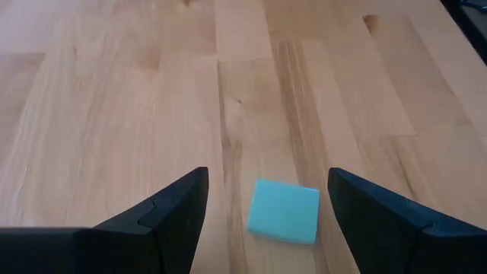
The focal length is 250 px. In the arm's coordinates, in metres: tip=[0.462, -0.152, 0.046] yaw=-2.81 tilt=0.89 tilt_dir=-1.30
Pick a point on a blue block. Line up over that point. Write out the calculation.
Blue block: pixel (283, 217)
Going straight down, the gripper lands at: (261, 201)
Offset right in the picture: about 0.011 m
Offset up in the picture: about -0.008 m
Picture right, in the arm's axes = (cos(yaw), sin(yaw)) = (cos(-2.81), sin(-2.81)) = (-0.946, -0.326)
Picture up, in the arm's axes = (-sin(yaw), cos(yaw)) = (0.326, -0.946)
Move = offset right * picture right + offset up * picture up = 0.011 * (-0.946, -0.326) + (-0.008) * (0.326, -0.946) = (-0.013, 0.004) m
New position = tip + move = (0.462, -0.152) + (-0.013, 0.004) = (0.449, -0.148) m
Distance to move = sqrt((-0.013)^2 + 0.004^2) = 0.014 m
Lined up before the move (within 0.02 m)? 0.014 < 0.02, so yes
